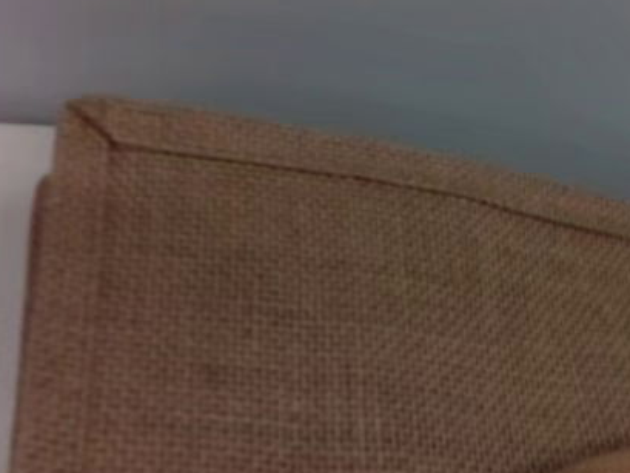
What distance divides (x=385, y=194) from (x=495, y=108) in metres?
0.067

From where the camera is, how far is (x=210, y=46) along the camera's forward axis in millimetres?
271

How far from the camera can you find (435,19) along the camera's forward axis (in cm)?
27.1

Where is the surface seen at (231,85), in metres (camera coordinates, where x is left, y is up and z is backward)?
(0.024, 0.045, -0.282)

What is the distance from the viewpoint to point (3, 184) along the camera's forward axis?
0.245 meters

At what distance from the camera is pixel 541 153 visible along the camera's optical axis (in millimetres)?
313

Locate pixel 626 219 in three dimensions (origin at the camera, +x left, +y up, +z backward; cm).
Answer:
(-8.9, 0.5, -26.4)

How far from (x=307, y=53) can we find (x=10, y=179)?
90 mm

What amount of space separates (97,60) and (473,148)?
12.1cm

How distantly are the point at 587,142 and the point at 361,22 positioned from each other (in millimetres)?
93

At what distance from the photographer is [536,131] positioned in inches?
12.05

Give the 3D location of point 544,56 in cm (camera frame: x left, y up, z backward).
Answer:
(-6.9, 5.5, -28.4)

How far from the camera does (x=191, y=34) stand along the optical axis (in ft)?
0.878

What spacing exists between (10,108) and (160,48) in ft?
0.160

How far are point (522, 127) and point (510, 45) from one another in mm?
33

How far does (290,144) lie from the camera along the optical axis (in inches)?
9.86

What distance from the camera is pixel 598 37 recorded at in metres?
0.280

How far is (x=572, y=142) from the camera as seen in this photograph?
0.311 m
